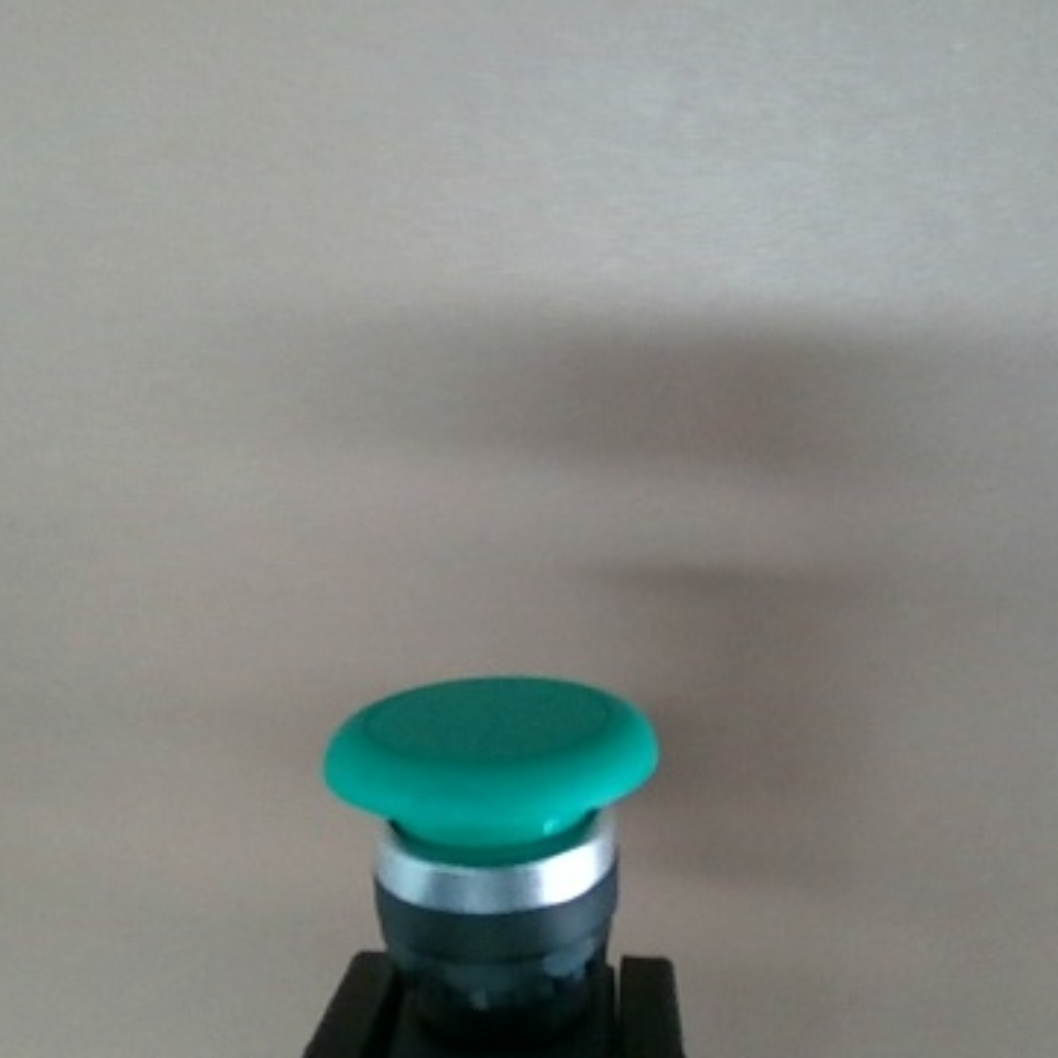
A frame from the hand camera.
How broad is the green button?
a. 3.7 centimetres
b. 7.9 centimetres
c. 16.8 centimetres
d. 1.8 centimetres

a

